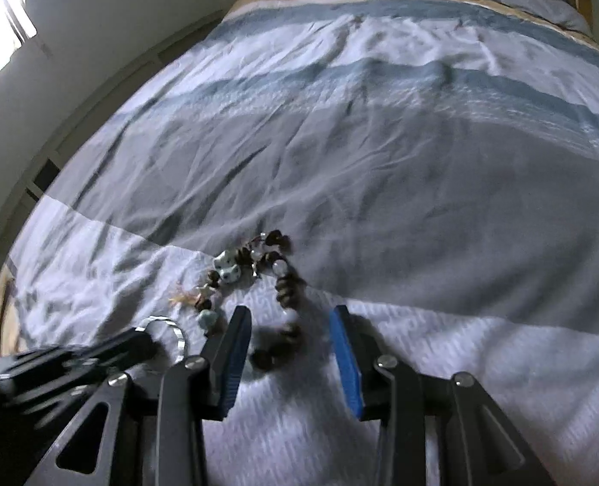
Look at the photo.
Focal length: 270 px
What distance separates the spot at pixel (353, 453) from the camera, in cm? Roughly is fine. 8
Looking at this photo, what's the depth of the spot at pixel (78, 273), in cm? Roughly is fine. 20
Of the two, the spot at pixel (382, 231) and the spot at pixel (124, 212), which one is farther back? spot at pixel (124, 212)
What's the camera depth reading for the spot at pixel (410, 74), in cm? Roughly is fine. 21
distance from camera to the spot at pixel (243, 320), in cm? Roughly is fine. 11
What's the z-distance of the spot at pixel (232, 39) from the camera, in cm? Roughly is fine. 56
